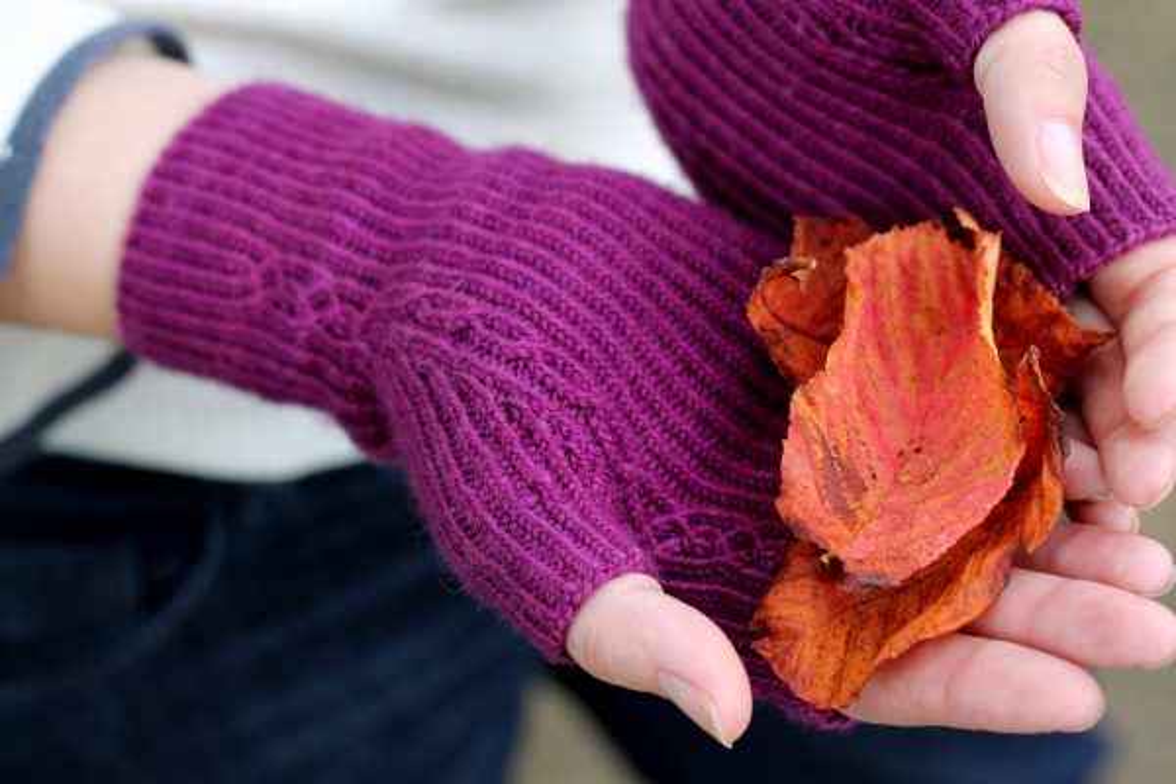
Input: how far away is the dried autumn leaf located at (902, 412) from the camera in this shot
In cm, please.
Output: Around 41.0 centimetres.
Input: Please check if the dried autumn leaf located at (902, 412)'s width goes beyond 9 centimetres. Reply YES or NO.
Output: NO.
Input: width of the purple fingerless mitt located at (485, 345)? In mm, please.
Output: Around 72 millimetres.
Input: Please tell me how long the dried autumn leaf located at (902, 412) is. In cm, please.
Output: Around 7.1 centimetres.
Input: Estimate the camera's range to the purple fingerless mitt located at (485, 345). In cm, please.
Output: Around 40.2 centimetres.
